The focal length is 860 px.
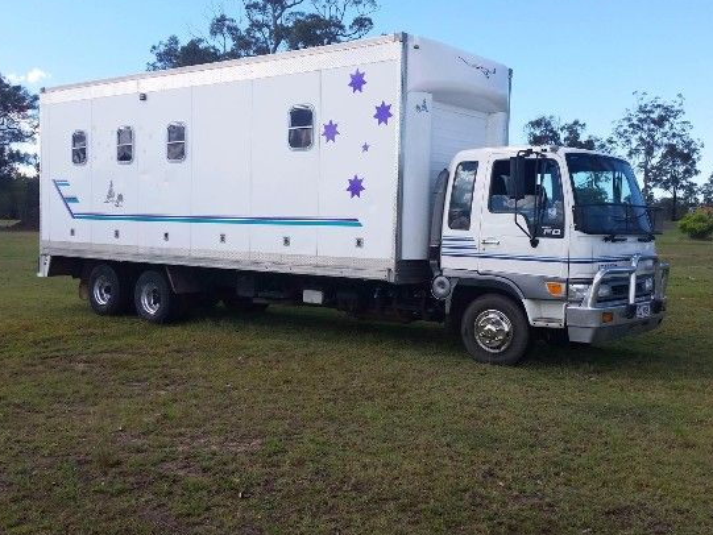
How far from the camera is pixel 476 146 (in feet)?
34.1

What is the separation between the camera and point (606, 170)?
9.01 m

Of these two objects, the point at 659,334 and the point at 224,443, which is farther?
the point at 659,334

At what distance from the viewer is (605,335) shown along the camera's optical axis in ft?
28.0

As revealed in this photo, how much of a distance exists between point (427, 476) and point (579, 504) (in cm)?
101

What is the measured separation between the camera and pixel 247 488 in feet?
17.9

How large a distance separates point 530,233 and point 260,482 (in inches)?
171

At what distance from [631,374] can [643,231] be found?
5.11 ft

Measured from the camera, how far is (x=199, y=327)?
12105 millimetres

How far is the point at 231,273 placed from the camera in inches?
472

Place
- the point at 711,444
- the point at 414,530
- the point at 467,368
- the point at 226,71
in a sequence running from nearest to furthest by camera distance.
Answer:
1. the point at 414,530
2. the point at 711,444
3. the point at 467,368
4. the point at 226,71

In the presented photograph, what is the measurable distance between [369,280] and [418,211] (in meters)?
1.02

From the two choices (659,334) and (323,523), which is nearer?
(323,523)

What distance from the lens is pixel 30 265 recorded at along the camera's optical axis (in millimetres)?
24316

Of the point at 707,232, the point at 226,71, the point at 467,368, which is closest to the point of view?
the point at 467,368

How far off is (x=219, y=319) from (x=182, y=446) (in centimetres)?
651

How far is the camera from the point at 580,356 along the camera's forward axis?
9951 mm

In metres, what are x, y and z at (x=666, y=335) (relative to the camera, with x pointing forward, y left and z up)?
(11.59, -4.25, -0.93)

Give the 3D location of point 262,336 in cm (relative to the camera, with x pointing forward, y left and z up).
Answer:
(1125, 122, -91)

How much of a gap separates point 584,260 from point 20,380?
5.72 m

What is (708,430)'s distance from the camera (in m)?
6.71

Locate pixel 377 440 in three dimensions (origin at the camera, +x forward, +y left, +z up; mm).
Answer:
(6440, -160, -1306)

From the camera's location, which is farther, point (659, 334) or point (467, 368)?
point (659, 334)
